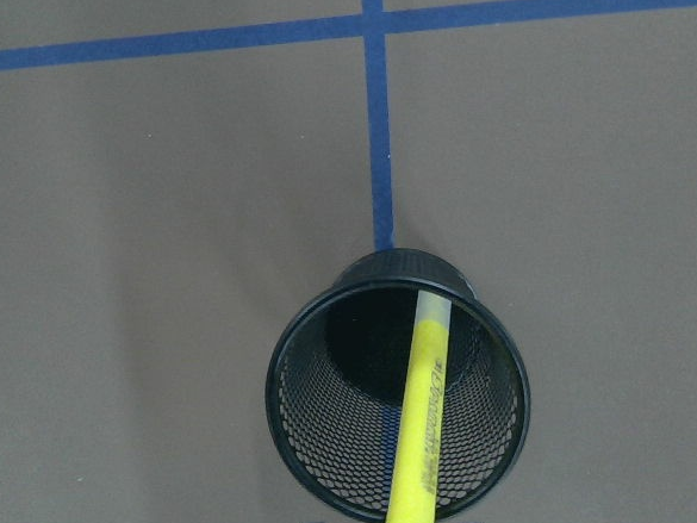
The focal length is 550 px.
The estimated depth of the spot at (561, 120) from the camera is two hundred fifty-nine millimetres.
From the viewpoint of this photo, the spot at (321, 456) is two hundred thirteen millimetres away.
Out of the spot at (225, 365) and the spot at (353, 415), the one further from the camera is the spot at (225, 365).
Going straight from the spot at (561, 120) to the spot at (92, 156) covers two hundred thirty-six millimetres.
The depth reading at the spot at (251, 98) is two hundred seventy-five millimetres.
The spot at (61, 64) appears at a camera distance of two hundred eighty-four millimetres.
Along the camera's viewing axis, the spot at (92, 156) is two hundred eighty-nine millimetres out.
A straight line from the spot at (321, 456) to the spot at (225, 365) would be one hundred four millimetres long.
